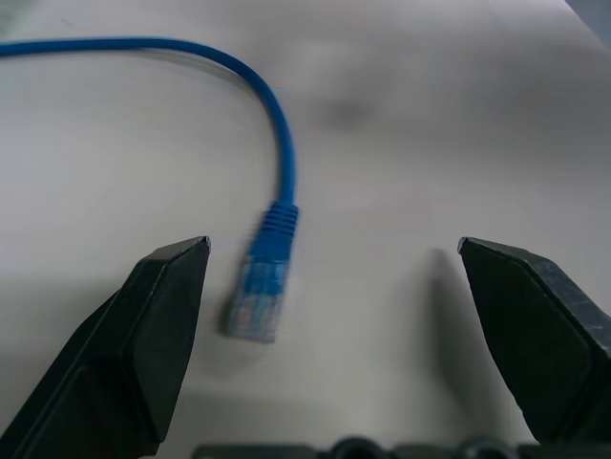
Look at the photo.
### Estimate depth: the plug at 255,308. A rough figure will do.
~0.09 meters.

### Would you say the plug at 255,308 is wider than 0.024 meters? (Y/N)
N.

